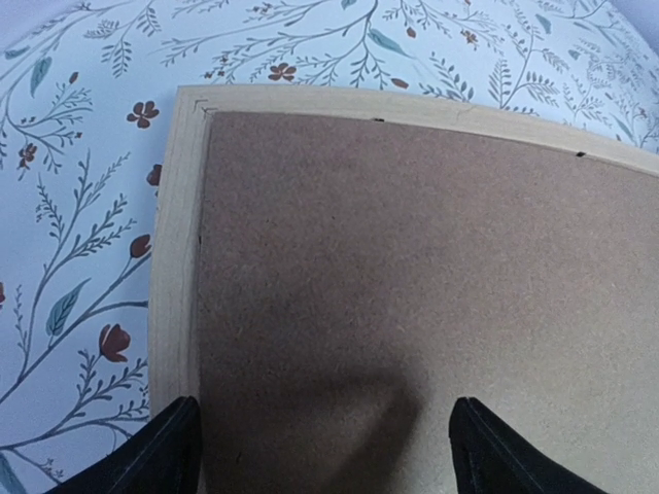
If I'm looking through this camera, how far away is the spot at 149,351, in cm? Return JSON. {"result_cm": 10.7}
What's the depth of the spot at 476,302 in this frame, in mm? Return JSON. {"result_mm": 122}
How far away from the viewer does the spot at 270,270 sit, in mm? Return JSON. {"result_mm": 117}
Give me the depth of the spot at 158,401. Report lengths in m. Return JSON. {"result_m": 0.102}
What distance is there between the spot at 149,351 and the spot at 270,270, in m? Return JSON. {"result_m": 0.052}
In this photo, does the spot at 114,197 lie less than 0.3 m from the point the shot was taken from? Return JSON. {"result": true}
